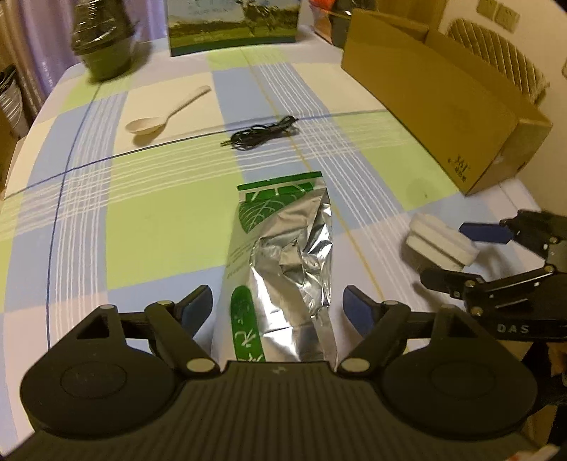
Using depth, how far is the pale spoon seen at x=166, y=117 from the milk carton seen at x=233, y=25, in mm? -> It comes to 279 millimeters.
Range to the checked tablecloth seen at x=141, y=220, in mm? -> Estimated at 224 millimeters.
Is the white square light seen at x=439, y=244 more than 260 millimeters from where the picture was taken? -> No.
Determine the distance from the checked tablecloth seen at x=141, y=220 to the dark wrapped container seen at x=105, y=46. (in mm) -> 352 millimeters
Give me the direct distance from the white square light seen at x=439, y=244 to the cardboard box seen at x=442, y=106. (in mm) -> Estimated: 201 millimeters.
